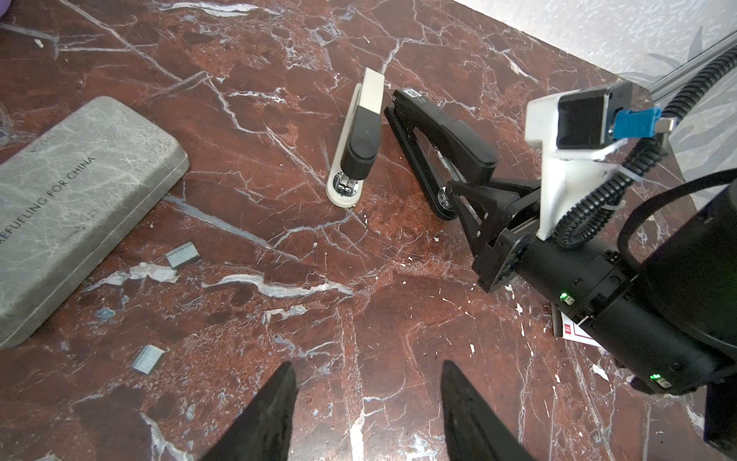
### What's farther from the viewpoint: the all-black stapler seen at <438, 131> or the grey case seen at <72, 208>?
The all-black stapler.

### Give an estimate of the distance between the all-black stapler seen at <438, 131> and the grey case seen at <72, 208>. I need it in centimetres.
29.1 cm.

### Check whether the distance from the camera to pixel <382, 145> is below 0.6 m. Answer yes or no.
Yes.

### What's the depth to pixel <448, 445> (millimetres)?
88 mm.

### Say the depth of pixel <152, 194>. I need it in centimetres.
20.3 cm.

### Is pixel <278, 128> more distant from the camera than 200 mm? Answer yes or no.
Yes.

